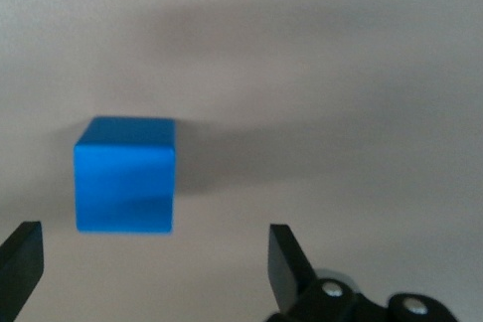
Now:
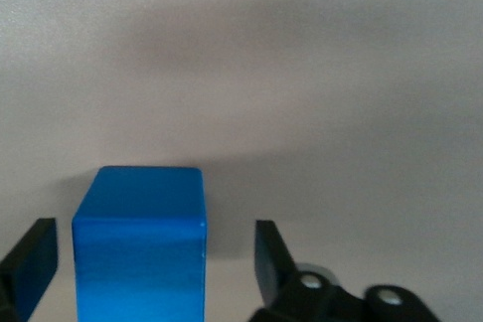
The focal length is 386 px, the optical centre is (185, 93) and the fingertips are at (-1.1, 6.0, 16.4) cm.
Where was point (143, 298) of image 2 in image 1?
[126, 210]
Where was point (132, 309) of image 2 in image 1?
[117, 219]
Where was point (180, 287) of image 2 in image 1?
[154, 202]
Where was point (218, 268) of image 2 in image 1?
[188, 204]
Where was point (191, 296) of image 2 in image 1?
[163, 209]
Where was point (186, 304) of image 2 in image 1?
[159, 215]
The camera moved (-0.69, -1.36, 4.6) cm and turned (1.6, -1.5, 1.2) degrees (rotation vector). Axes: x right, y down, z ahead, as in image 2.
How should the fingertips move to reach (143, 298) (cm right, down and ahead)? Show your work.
Same point in image 1: (126, 210)
Lens distortion: small
With the camera's turn undone = (126, 210) rotated by (-1.6, 1.5, -1.2) degrees = (138, 223)
Shift in y = 223 - 298 = -75 px
Pixels from centre = 223 - 93 = 130 px
Depth = (focal length * move down - pixels from centre * move ahead) / shift = (386 * (-1.36) - 130 * 4.6) / (-75) = (-524.96 - 598) / (-75) = -1122.96 / (-75) = 15.0 cm
Right of the camera = (x - centre x) * depth / focal length = (143 - 185) * 15.0 / 386 = -1.6 cm
Down from the camera = (y - centre y) * depth / focal length = (298 - 93) * 15.0 / 386 = 8.0 cm
Offset = (right, down, depth) - fingertips = (-1.6, 8.0, 15.0) - (-1.1, 6.0, 16.4) = (-0.5, 2.0, -1.4) cm
Between the fingers? no
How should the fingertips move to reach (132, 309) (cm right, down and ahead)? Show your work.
Same point in image 1: (117, 219)
Lens distortion: small
With the camera's turn undone = (117, 219) rotated by (-1.6, 1.5, -1.2) degrees = (130, 232)
Shift in y = 232 - 309 = -77 px
Pixels from centre = 232 - 93 = 139 px
Depth = (focal length * move down - pixels from centre * move ahead) / shift = (386 * (-1.36) - 139 * 4.6) / (-77) = (-524.96 - 639.4) / (-77) = -1164.36 / (-77) = 15.1 cm
Right of the camera = (x - centre x) * depth / focal length = (132 - 185) * 15.1 / 386 = -2.1 cm
Down from the camera = (y - centre y) * depth / focal length = (309 - 93) * 15.1 / 386 = 8.4 cm
Offset = (right, down, depth) - fingertips = (-2.1, 8.4, 15.1) - (-1.1, 6.0, 16.4) = (-1.0, 2.4, -1.3) cm
Between the fingers? no
